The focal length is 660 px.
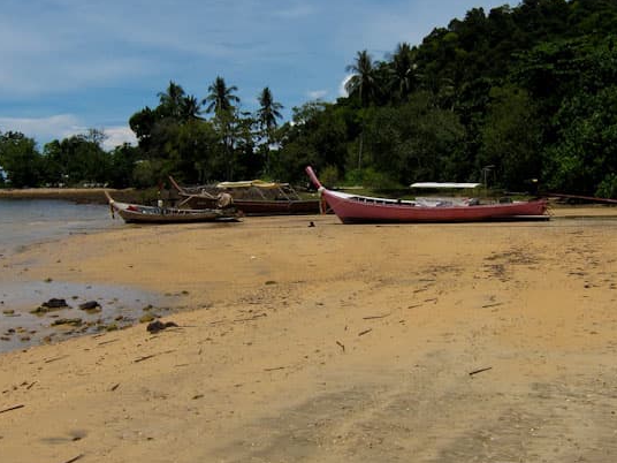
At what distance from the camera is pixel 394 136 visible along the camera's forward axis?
157 ft

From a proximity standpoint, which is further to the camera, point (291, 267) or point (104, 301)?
point (291, 267)

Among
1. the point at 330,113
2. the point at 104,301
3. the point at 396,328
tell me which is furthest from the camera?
the point at 330,113

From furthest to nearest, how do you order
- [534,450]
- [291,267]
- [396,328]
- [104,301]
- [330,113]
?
[330,113], [291,267], [104,301], [396,328], [534,450]

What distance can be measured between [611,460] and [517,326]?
299cm

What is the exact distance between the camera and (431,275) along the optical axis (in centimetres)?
1060

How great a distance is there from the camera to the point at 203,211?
102 ft

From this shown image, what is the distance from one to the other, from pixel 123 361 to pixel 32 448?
2.16m

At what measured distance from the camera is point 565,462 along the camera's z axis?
3.58m

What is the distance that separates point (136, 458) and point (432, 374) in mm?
2360

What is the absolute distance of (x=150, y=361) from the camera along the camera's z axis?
6.35 m

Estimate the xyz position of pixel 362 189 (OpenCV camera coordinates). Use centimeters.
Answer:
(376, -294, 4597)

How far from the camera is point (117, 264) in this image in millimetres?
16202

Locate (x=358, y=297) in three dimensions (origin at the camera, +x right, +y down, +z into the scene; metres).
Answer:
(0.69, 0.90, 8.98)

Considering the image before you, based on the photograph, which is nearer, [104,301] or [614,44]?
[104,301]

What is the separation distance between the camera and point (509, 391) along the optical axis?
4.75m

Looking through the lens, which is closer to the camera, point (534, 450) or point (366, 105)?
point (534, 450)

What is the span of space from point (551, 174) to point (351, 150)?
89.4 feet

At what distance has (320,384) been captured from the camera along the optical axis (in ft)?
17.2

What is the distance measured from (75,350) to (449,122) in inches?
1699

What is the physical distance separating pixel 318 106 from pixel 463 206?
41048 millimetres

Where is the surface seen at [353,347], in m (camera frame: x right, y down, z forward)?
(0.43, 1.10, 6.26)

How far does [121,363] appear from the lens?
6398 mm
